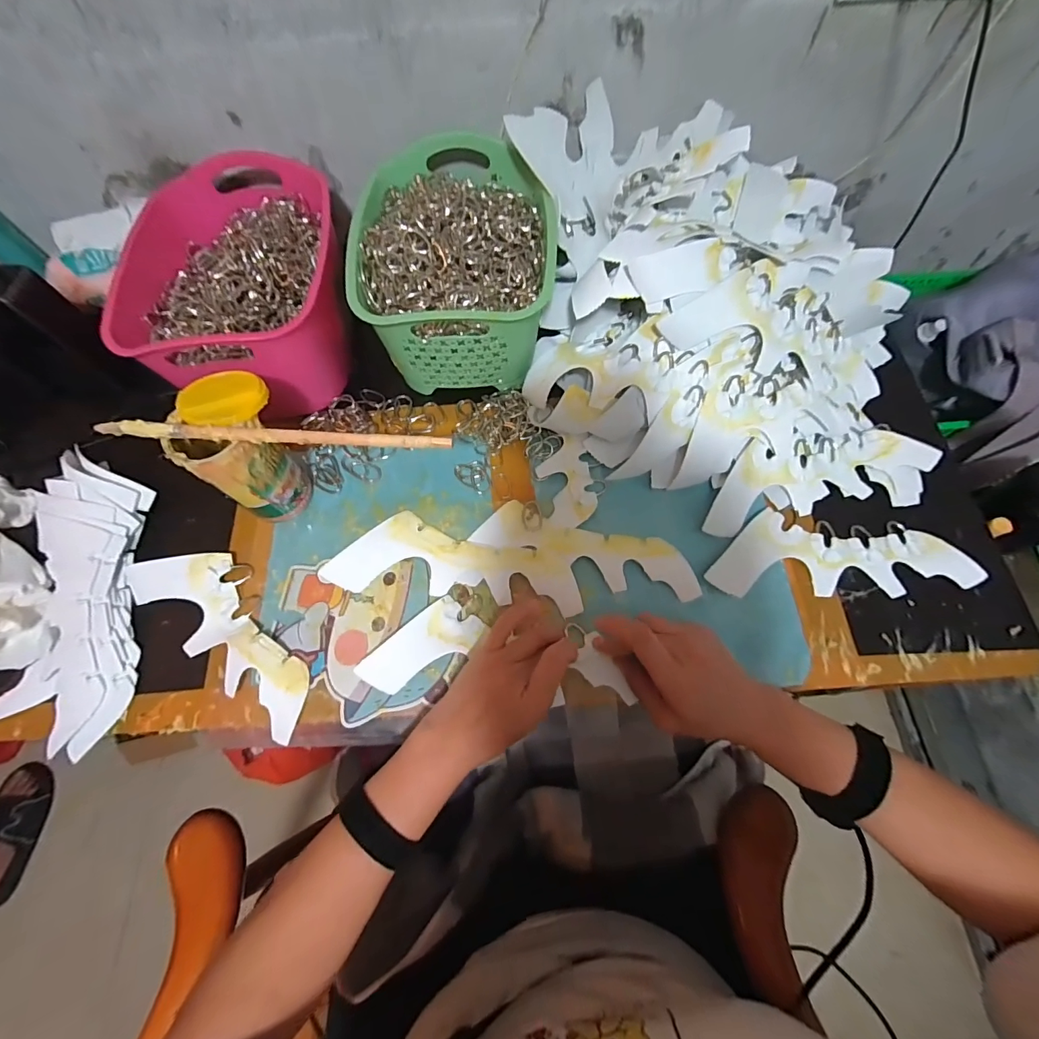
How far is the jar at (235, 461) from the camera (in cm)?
40.6
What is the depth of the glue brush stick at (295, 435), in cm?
33.9
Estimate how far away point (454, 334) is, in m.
0.436
